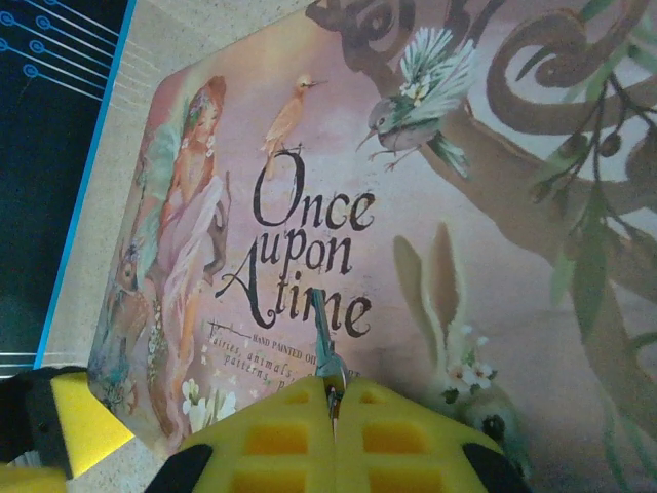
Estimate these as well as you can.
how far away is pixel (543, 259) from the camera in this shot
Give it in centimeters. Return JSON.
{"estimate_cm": 7.6}

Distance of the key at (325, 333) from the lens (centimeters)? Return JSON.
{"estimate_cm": 10.4}

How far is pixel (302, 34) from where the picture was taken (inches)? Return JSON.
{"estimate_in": 5.6}

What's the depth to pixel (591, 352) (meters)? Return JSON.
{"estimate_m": 0.068}

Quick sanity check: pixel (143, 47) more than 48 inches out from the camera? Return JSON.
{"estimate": false}

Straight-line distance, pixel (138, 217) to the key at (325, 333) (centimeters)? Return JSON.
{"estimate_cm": 15.3}

